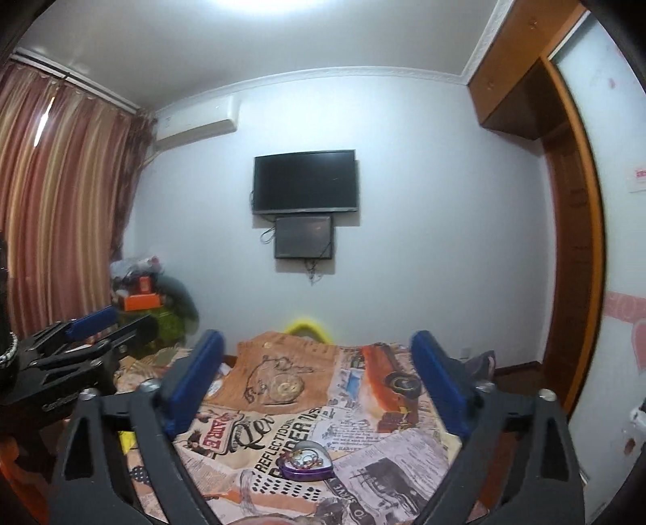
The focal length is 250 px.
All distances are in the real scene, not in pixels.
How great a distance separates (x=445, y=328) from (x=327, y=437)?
4.708 ft

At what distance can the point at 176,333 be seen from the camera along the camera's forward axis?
169.5 centimetres

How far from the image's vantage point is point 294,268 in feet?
5.644

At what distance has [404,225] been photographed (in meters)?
1.591

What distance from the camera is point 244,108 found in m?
1.737

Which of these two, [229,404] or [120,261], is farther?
[120,261]

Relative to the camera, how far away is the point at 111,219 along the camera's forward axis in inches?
62.34

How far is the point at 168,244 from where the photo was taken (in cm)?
187.5

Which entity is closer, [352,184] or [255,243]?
[352,184]

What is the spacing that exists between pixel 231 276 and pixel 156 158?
1.456 meters

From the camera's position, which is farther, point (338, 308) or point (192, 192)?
point (192, 192)

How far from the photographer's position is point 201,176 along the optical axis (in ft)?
5.961

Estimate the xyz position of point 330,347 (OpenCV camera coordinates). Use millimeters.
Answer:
(74, 363, 1096)

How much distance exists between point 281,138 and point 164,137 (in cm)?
113.8

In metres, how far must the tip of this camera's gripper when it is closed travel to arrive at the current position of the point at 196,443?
0.504

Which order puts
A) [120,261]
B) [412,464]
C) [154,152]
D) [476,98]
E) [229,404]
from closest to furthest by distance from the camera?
[412,464] → [229,404] → [476,98] → [120,261] → [154,152]

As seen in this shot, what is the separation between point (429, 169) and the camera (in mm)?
1541

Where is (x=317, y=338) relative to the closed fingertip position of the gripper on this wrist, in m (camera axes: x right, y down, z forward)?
(0.019, 0.463, 1.582)

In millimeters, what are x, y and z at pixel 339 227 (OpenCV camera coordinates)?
(168, -263, 1661)

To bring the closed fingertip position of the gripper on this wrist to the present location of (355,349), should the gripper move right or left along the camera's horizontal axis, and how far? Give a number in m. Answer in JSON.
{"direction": "right", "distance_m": 0.182}

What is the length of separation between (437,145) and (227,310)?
2.016 metres

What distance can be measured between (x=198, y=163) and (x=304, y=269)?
4.192ft

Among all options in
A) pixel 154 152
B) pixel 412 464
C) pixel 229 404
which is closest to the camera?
pixel 412 464

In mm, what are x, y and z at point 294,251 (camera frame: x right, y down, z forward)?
(-135, -101, 1639)

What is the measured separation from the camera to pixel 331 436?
1.526ft

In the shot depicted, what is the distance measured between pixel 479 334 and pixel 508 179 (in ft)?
4.044

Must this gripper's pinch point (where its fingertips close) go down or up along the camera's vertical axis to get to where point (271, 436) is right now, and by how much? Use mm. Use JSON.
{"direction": "down", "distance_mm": 341}
